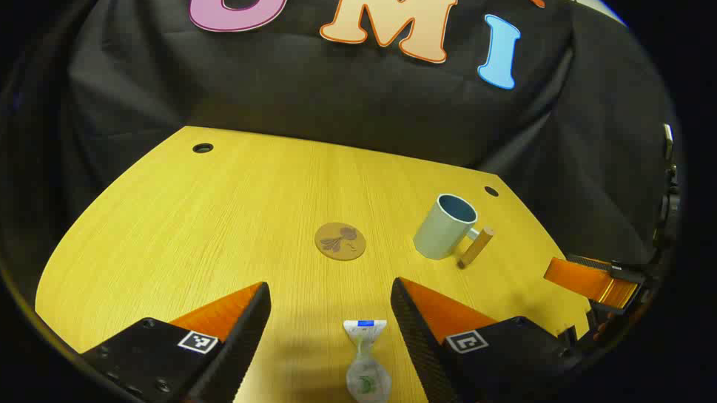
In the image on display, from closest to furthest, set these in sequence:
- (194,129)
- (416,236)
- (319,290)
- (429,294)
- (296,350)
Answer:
1. (429,294)
2. (296,350)
3. (319,290)
4. (416,236)
5. (194,129)

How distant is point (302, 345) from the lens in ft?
0.69

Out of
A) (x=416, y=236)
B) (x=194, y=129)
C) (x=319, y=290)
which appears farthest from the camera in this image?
(x=194, y=129)

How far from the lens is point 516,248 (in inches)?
17.06

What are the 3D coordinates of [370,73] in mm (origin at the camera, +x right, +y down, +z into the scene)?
(36, -346, 490)

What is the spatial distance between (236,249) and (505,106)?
77.2 centimetres

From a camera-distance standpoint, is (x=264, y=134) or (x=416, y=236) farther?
(x=264, y=134)

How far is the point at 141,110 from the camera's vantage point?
15.53 inches

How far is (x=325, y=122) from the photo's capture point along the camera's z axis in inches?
22.55

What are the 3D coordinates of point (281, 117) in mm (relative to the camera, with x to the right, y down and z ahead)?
(-194, -243, 547)

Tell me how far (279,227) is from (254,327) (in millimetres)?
256

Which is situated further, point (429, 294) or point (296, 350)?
point (296, 350)

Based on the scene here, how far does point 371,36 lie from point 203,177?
0.51 meters

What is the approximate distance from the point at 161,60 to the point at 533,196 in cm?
128.8

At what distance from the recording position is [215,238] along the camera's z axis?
11.24 inches

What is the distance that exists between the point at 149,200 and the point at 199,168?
13.5 centimetres

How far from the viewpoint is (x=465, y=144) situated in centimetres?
66.0

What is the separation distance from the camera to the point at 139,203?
0.27 meters

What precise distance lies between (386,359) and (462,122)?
0.67 meters

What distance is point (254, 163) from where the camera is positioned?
45.8cm

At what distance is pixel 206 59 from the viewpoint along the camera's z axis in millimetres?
385

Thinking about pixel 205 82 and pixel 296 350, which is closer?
pixel 296 350

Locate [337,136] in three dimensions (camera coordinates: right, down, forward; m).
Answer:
(-0.055, -0.197, 0.606)
